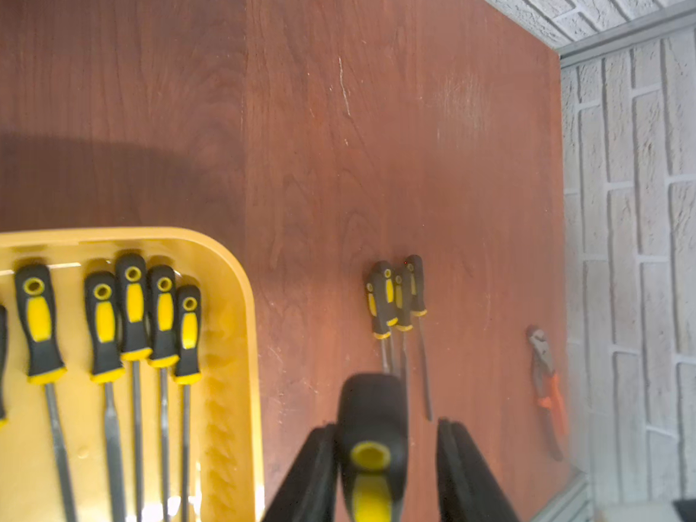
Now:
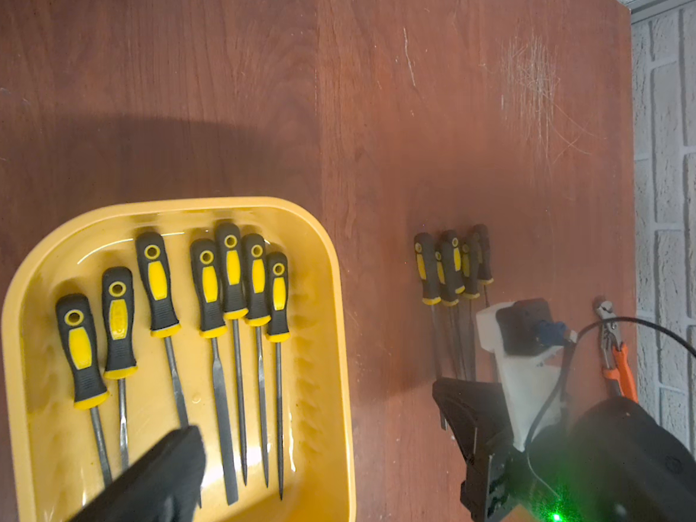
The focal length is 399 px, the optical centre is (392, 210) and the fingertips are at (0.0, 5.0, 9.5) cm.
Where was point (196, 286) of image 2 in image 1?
[89, 323]
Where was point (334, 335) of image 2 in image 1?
[246, 377]
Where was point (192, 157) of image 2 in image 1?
[93, 181]
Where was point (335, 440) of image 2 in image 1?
[244, 494]
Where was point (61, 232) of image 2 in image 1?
out of view
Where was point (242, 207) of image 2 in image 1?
[148, 238]
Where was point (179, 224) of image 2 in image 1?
[73, 254]
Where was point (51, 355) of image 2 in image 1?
out of view
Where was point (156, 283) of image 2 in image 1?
[37, 322]
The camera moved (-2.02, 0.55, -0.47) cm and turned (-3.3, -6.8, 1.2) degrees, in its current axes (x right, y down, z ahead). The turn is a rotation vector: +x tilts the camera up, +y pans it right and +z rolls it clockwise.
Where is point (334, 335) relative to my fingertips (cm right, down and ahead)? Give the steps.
In image 1: (246, 377)
Lens distortion: small
Corrected for the turn = (246, 377) rotated by (3.3, 6.8, -1.2) degrees = (303, 348)
Parallax in x = 303 - 334 = -31 px
Pixels from centre = 303 - 392 = -89 px
Depth = (focal length * move right - pixels from centre * move ahead) / parallax = (399 * (-2.02) - (-89) * (-0.47)) / (-31) = (-805.98 - 41.83) / (-31) = -847.81 / (-31) = 27.3 cm
Right of the camera: about -4.0 cm
Down from the camera: about 8.0 cm
From the fingertips = (right, down, depth) - fingertips = (-4.0, 8.0, 27.3) - (0.0, 5.0, 9.5) = (-4.0, 3.0, 17.8) cm
If I closed now, would that point be between the fingertips? no
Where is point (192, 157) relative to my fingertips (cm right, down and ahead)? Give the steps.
In image 1: (93, 181)
Lens distortion: small
Corrected for the turn = (93, 181) rotated by (3.3, 6.8, -1.2) degrees = (159, 166)
Parallax in x = 159 - 192 = -33 px
Pixels from centre = 159 - 392 = -233 px
Depth = (focal length * move right - pixels from centre * move ahead) / parallax = (399 * (-2.02) - (-233) * (-0.47)) / (-33) = (-805.98 - 109.51) / (-33) = -915.49 / (-33) = 27.7 cm
Right of the camera: about -13.9 cm
Down from the camera: about -3.5 cm
From the fingertips = (right, down, depth) - fingertips = (-13.9, -3.5, 27.7) - (0.0, 5.0, 9.5) = (-13.9, -8.5, 18.2) cm
If I closed now, would that point be between the fingertips? no
